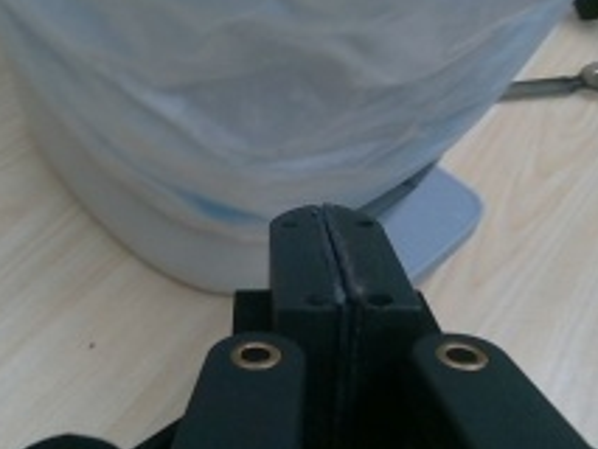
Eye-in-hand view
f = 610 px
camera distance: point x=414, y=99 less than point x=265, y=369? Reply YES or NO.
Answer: NO
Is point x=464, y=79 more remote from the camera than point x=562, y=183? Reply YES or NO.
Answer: NO
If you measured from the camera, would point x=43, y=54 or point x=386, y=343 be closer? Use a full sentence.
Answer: Of the two, point x=43, y=54 and point x=386, y=343, the one nearest the camera is point x=386, y=343.
